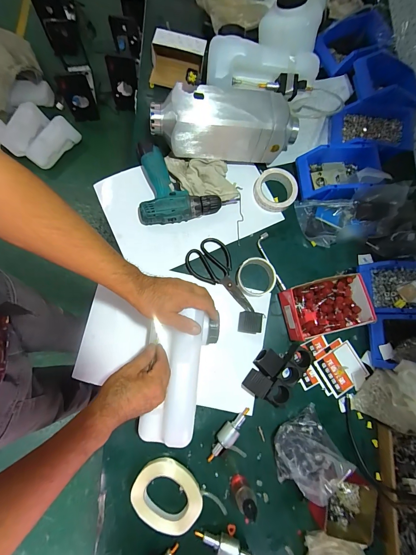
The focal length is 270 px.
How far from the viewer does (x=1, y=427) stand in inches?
20.18

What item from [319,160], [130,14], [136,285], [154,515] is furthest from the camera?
[130,14]

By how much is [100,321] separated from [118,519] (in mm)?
378

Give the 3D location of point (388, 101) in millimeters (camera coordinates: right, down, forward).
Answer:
(449, -437, 668)

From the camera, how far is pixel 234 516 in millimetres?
529

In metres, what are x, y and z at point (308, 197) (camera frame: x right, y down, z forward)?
(0.241, -0.192, 0.644)

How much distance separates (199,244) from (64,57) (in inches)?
61.60

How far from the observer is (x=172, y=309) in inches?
17.33

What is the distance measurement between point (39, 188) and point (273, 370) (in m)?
0.505

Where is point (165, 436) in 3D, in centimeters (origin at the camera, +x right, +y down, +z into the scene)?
(-7.4, 27.8, 47.0)

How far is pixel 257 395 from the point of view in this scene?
576 mm

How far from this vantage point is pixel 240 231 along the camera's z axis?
65.8cm

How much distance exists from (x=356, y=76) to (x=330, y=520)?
41.86 inches

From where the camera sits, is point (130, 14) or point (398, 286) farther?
point (130, 14)

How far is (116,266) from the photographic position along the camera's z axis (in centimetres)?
39.0

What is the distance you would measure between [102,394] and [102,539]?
353 mm

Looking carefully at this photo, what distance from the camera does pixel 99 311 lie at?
0.587 meters

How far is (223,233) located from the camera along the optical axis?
64.8 centimetres

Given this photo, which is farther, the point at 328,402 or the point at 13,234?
the point at 328,402

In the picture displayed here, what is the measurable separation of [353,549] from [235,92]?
94.4 centimetres

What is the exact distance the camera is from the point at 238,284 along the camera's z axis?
62.0 centimetres

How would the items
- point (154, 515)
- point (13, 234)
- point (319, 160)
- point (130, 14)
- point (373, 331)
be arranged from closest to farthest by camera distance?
point (13, 234)
point (154, 515)
point (373, 331)
point (319, 160)
point (130, 14)

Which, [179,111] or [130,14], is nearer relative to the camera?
[179,111]
